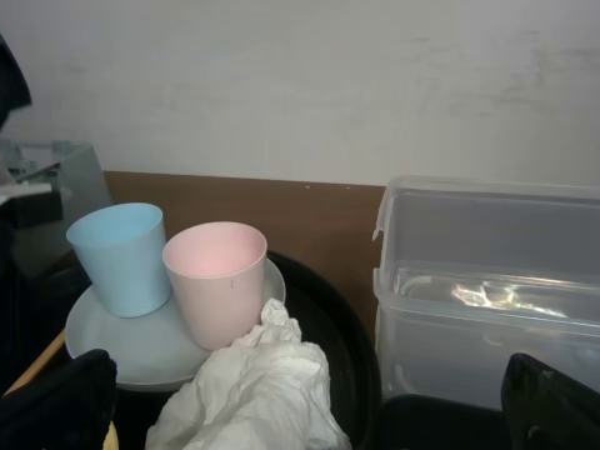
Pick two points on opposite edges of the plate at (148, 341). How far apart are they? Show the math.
Real size ≈ 11.1 cm
Edge pixels: (66, 334), (203, 349)
Size in the image = √((203 - 66)² + (349 - 334)²) = 138 px
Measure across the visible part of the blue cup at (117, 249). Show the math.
Real size ≈ 10.0 cm
Edge pixels: (112, 206), (125, 317)
Size in the image = √((125 - 112)² + (317 - 206)²) = 112 px
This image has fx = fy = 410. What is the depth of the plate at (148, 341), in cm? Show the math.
Depth = focal length · real size / size in the image = 410 · 11.1 / 138 = 33.0 cm
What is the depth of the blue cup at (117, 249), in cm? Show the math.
Depth = focal length · real size / size in the image = 410 · 10.0 / 112 = 36.6 cm
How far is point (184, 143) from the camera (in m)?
0.663
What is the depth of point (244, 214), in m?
0.554
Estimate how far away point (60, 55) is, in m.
0.635
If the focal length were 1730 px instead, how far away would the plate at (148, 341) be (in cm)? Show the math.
Depth = focal length · real size / size in the image = 1730 · 11.1 / 138 = 139.2 cm
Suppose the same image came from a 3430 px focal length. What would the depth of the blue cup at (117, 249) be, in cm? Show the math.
Depth = focal length · real size / size in the image = 3430 · 10.0 / 112 = 306.2 cm
